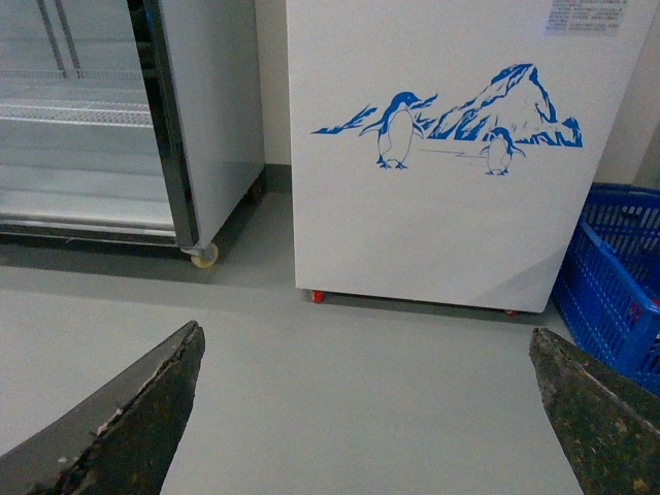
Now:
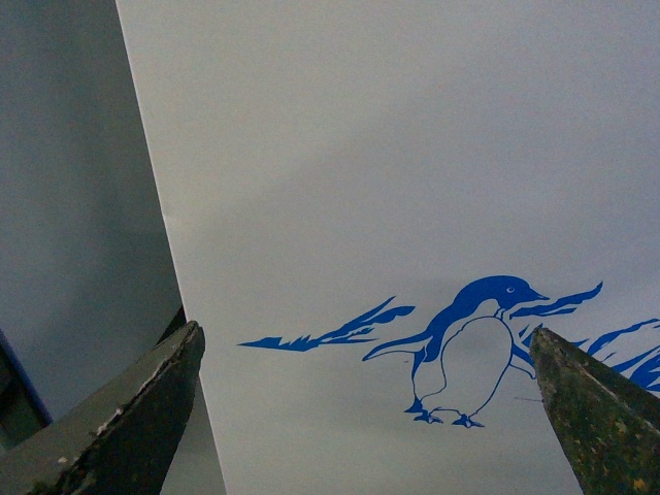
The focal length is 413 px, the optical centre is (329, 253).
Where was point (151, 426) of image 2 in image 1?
on the gripper
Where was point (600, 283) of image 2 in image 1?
moved
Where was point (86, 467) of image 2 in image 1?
on the gripper
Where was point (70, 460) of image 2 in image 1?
on the gripper
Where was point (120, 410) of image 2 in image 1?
on the gripper
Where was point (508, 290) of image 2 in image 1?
moved
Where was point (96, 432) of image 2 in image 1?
on the gripper
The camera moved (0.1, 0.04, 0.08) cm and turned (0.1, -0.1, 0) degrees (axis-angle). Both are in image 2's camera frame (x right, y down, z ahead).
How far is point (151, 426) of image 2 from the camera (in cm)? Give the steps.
In image 1: it moves with the camera, so can't triangulate
Depth by eye ≈ 7.7 cm
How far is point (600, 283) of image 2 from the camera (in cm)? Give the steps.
In image 1: it moved, so can't triangulate
Depth by eye ≈ 21.6 cm
